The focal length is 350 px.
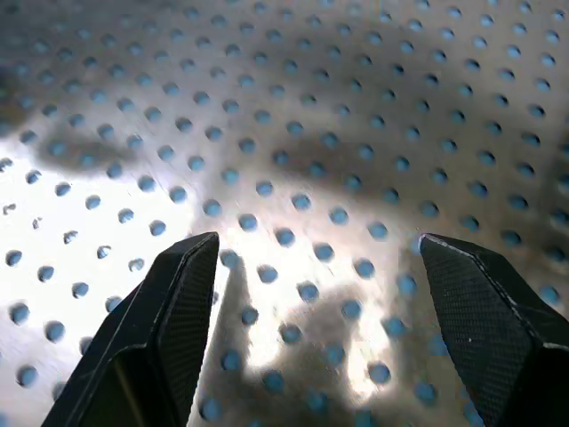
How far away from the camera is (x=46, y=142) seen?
0.474 feet

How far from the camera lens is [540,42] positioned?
0.158 m

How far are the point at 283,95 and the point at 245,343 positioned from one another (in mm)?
101

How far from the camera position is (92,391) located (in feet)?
0.172

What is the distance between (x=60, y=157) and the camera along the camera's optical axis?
142 mm

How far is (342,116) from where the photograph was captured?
5.79 inches

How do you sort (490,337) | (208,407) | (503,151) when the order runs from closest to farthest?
(490,337), (208,407), (503,151)

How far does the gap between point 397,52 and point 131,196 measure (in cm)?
13.2

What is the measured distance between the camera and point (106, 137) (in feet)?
0.476

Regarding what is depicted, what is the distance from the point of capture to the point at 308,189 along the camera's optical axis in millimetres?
134

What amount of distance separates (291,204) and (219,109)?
0.174ft

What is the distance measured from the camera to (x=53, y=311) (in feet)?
0.383

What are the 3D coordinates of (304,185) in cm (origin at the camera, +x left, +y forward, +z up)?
(-0.9, 13.5, 1.1)

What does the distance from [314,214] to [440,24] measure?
114 millimetres

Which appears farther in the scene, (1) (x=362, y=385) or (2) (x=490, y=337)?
(1) (x=362, y=385)

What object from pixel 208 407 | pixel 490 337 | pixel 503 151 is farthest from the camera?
pixel 503 151

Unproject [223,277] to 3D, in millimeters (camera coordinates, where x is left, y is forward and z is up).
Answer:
(20, 122, -22)

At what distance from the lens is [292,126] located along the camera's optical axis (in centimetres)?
14.5

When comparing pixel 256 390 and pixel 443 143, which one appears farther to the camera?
pixel 443 143

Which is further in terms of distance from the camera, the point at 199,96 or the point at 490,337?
the point at 199,96

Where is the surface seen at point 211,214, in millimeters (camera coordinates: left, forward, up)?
(26, 131, 0)

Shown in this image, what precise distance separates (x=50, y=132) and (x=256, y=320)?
0.118 metres
